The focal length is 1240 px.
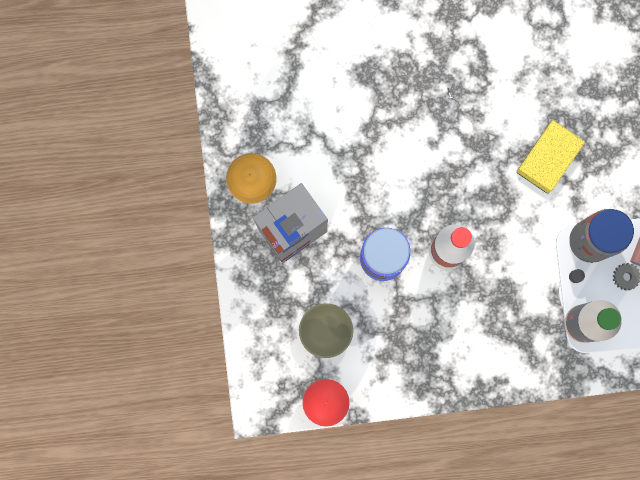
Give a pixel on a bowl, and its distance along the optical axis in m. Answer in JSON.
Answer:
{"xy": [326, 330], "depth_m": 2.061}

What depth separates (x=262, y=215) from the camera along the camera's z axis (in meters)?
1.903

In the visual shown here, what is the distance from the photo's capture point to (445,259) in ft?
6.358

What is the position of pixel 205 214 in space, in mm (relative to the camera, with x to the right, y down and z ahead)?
(-251, -56, 2730)

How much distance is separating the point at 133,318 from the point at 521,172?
3.348ft

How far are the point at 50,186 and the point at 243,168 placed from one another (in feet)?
2.819

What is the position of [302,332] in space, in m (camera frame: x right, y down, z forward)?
(-0.029, 0.152, 2.046)

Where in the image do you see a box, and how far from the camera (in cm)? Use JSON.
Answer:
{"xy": [291, 223], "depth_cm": 190.2}

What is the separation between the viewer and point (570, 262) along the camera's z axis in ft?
6.221

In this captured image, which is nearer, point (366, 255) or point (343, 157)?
point (366, 255)

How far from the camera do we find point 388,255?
1.943 m

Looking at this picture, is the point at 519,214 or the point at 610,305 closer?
the point at 610,305

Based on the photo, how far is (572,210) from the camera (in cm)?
208.4

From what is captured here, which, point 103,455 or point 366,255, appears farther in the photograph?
point 103,455

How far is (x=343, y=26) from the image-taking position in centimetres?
211.9

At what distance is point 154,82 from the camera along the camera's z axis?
276.1 centimetres

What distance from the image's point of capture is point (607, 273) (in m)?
1.894

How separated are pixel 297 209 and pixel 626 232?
0.492 metres

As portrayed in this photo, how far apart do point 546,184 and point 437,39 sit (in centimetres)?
31.1
